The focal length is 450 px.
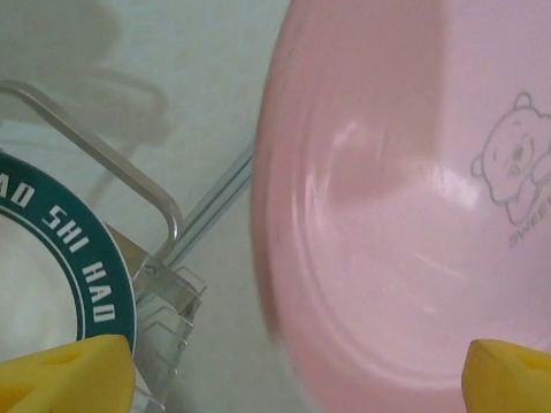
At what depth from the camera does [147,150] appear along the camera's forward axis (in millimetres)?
603

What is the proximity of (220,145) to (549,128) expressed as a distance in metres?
0.577

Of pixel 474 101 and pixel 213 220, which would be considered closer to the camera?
pixel 474 101

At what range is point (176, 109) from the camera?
57.7 cm

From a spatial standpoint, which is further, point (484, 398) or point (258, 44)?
point (258, 44)

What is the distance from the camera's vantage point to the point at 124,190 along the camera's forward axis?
0.636 m

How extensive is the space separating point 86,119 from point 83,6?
0.431 ft

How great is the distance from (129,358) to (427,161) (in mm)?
103

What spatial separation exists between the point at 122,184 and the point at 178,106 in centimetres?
14.0

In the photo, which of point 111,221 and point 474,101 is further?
point 111,221

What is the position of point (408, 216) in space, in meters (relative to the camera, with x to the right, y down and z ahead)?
(0.042, 0.003, 0.141)

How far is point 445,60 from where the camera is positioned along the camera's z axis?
13.8 cm

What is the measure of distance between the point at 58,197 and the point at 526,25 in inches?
7.59

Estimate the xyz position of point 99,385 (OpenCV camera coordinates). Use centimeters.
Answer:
(-3.2, 3.3, 8.2)

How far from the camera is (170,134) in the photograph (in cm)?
60.6

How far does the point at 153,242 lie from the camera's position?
0.789 meters

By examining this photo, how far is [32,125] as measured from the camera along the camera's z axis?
46.8 cm

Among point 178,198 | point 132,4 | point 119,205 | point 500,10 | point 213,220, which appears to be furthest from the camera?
point 213,220

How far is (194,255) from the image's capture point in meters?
0.817

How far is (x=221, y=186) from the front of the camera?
2.508ft

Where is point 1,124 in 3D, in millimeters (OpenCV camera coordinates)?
(-265, -79, 447)

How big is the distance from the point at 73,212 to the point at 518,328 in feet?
0.621

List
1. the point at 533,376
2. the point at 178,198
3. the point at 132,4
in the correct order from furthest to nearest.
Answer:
the point at 178,198 → the point at 132,4 → the point at 533,376
